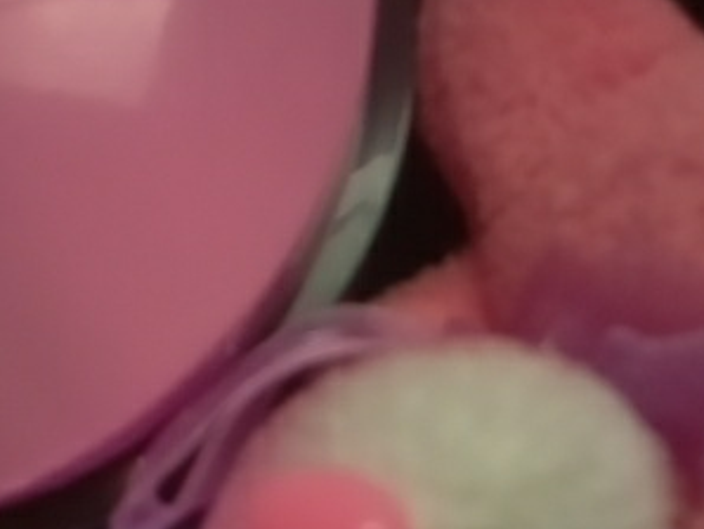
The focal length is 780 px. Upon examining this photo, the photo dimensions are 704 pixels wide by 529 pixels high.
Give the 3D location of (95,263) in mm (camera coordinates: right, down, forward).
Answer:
(-15, 0, 46)

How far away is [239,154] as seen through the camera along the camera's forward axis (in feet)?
0.158

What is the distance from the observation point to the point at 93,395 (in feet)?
0.146

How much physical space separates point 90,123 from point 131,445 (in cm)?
1.9

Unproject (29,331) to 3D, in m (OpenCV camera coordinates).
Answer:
(-0.019, 0.004, 0.045)

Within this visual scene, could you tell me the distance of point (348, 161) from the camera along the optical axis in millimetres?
49

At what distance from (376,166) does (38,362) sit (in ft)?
0.077

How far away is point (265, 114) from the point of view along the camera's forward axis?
4.9 cm

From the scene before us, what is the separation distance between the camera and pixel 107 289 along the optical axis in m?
0.046

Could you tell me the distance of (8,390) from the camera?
0.146 ft

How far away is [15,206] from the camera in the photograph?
47mm

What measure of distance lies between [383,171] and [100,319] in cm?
2.0

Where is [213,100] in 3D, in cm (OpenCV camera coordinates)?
(-0.8, -1.0, 4.9)

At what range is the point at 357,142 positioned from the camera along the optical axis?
0.162 feet

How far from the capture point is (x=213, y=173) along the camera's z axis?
0.048 m
